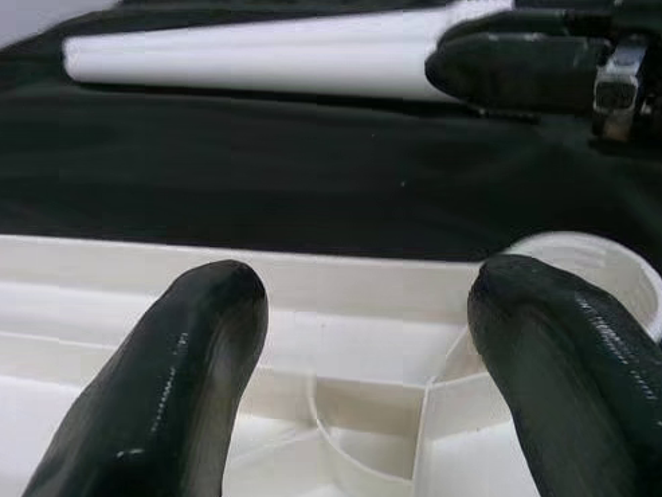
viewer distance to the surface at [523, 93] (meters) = 0.195
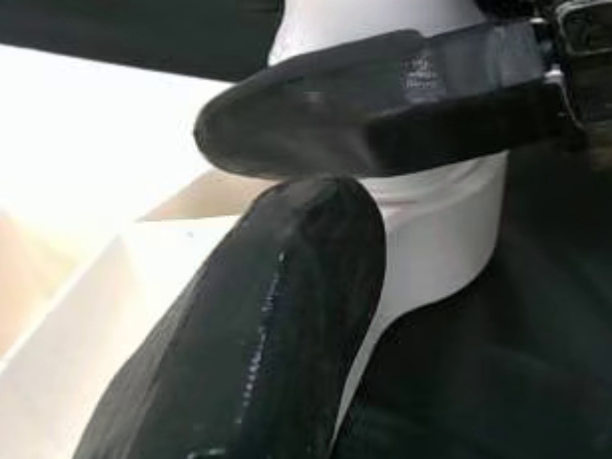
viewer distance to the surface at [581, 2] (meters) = 0.124
